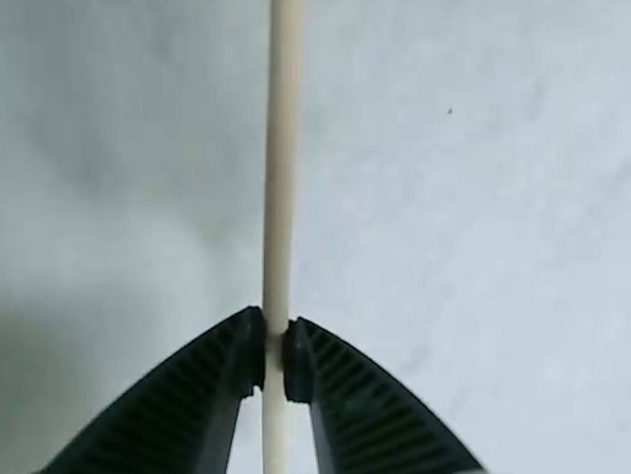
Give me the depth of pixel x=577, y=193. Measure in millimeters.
About 179 millimeters.
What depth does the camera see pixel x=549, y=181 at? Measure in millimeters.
About 176 millimeters.
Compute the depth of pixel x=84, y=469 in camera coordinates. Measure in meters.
About 0.082 meters.
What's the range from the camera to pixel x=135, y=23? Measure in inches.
About 5.8 inches.
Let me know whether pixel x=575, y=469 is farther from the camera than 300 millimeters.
No.
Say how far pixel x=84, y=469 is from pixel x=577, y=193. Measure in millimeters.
About 161 millimeters.
